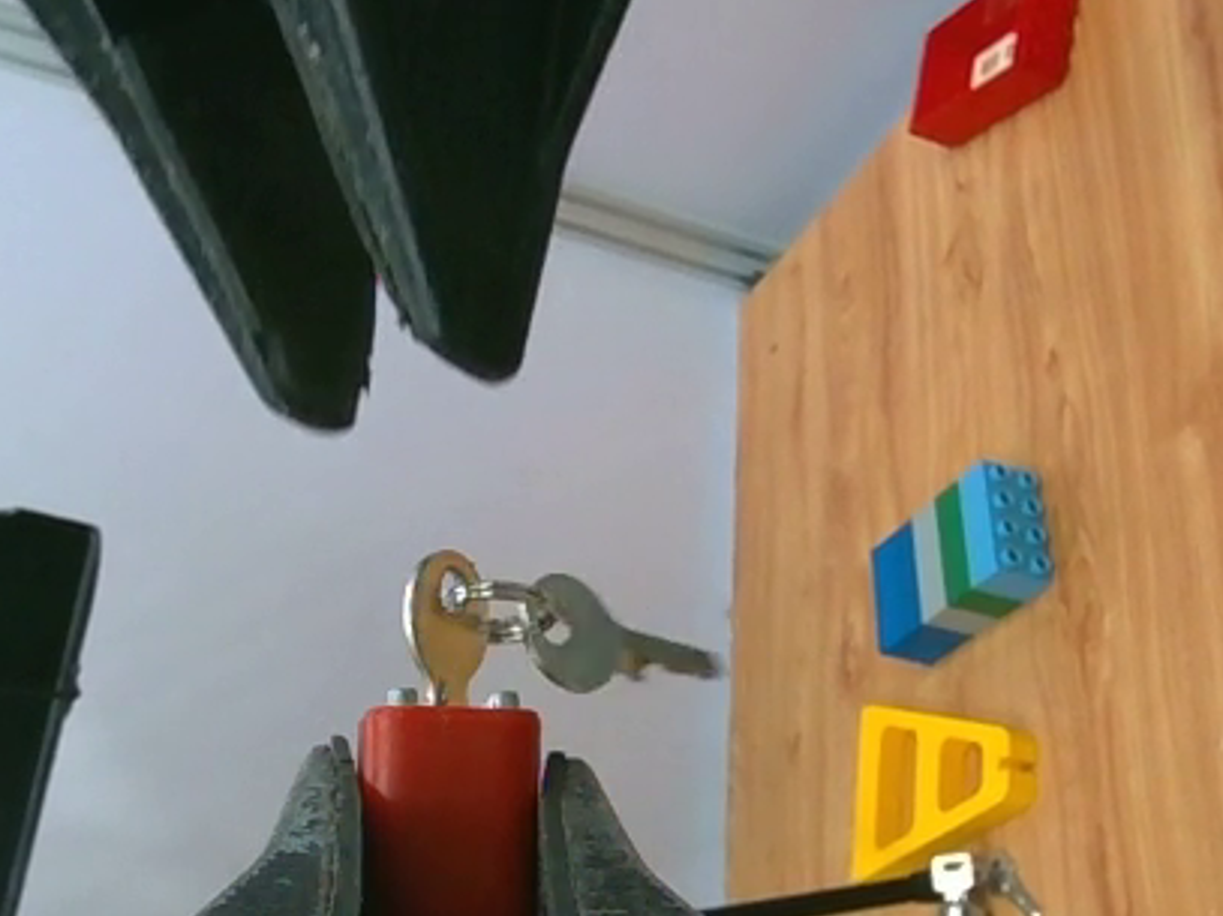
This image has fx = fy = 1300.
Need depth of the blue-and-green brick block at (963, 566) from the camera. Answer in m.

About 0.63 m.

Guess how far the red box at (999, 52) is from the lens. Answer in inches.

About 28 in.

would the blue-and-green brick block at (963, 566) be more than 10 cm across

Nope.

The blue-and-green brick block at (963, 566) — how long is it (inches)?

About 4 in.

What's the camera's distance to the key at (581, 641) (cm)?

About 15 cm.

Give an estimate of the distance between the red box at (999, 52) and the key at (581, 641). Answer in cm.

About 69 cm.

